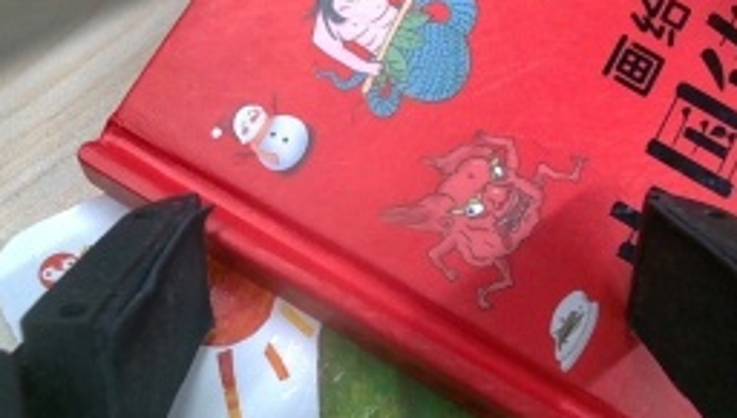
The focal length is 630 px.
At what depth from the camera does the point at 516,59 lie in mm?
99

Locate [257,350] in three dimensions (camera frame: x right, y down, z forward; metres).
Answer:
(-0.019, 0.024, 0.108)

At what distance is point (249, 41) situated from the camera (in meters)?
0.097

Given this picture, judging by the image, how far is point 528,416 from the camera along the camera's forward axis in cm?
10.2

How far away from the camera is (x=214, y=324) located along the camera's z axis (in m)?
0.104

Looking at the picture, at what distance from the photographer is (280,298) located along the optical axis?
0.103 meters

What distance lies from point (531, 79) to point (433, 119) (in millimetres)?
17

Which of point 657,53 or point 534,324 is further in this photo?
point 657,53

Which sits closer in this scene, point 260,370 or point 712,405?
point 712,405

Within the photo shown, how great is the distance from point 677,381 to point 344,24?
0.231 ft

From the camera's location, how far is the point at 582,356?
0.093m

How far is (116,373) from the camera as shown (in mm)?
63

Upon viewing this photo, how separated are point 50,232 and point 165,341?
4.6 centimetres

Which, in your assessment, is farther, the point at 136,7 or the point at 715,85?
the point at 136,7

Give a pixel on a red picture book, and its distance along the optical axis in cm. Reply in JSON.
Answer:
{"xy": [554, 64], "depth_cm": 9.9}

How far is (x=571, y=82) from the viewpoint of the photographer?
3.89 inches

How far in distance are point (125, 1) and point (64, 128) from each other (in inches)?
1.51

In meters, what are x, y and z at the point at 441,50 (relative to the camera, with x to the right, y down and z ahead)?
(0.011, -0.025, 0.098)
